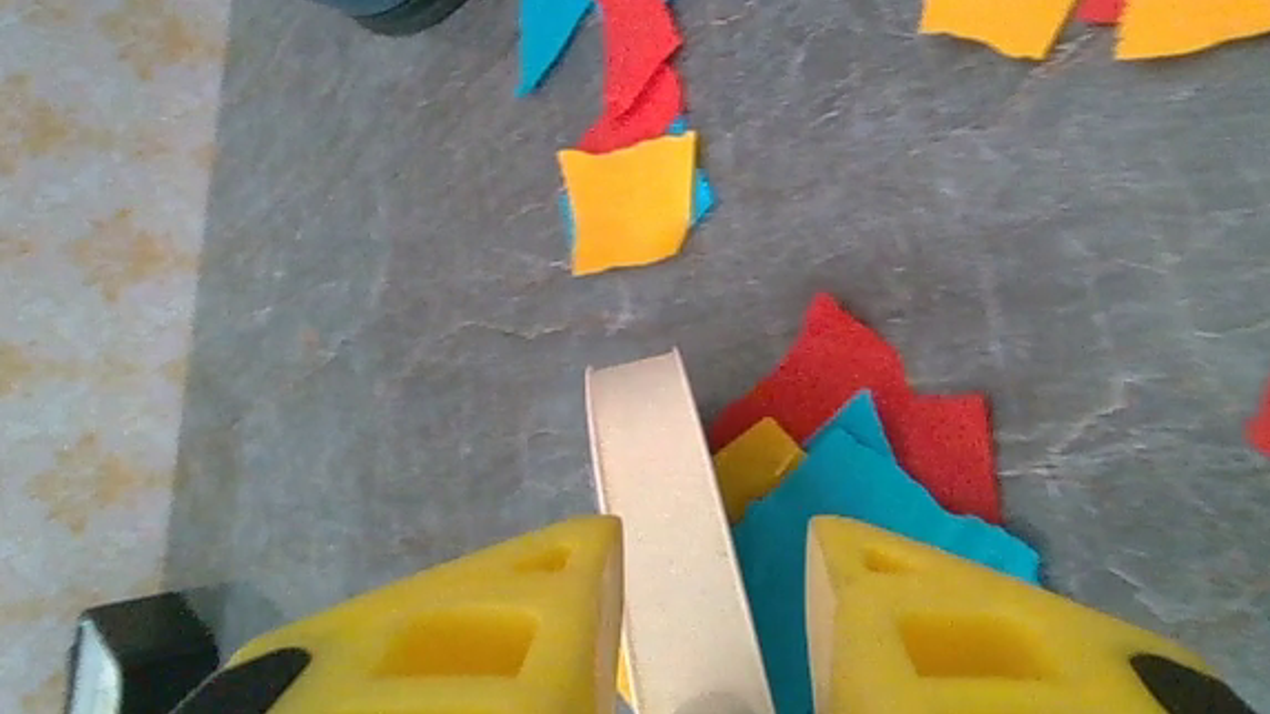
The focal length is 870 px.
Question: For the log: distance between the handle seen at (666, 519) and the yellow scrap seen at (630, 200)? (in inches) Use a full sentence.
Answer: The handle seen at (666, 519) and the yellow scrap seen at (630, 200) sit about 5 inches from each other.

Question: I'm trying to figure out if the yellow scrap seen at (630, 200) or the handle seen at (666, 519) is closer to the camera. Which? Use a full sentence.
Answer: When the yellow scrap seen at (630, 200) and the handle seen at (666, 519) are compared by distance to the camera, the closer is the handle.

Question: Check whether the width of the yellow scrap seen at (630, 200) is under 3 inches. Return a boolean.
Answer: true

